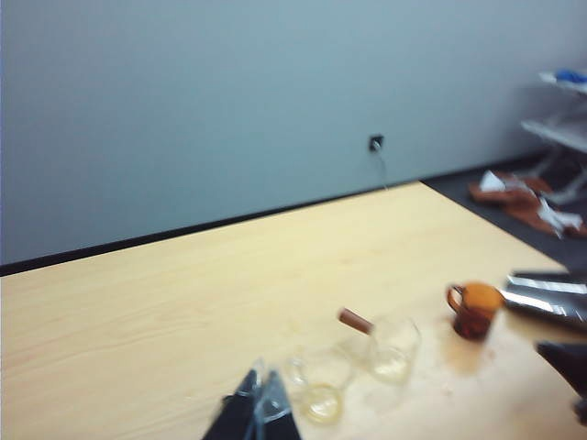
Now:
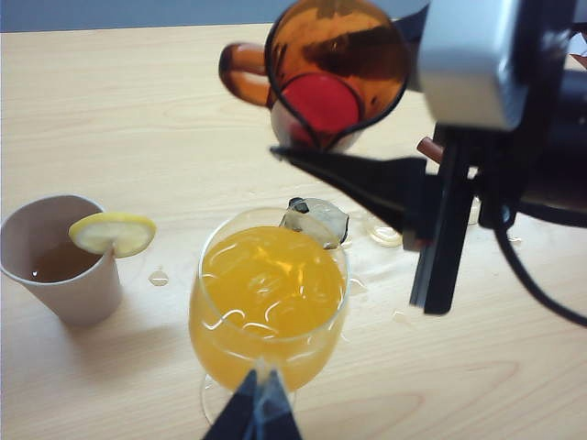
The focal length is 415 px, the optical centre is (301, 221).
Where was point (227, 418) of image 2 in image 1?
on the gripper
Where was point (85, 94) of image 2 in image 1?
[33, 329]
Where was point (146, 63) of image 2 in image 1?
[92, 288]
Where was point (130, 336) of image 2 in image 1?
out of view
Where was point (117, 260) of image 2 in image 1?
out of view
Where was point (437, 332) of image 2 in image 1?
out of view
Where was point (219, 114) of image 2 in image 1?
[159, 322]
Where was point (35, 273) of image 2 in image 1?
out of view
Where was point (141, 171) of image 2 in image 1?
[83, 397]
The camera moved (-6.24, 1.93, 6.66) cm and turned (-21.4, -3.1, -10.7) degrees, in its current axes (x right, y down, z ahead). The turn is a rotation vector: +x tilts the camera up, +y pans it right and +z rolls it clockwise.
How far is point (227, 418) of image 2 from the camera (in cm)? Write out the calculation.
Same point in image 1: it moves with the camera, so can't triangulate
Depth by eye ≈ 8.0 cm
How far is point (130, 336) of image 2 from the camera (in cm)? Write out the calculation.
Same point in image 1: out of view, so can't triangulate
Depth by eye ≈ 34.6 cm
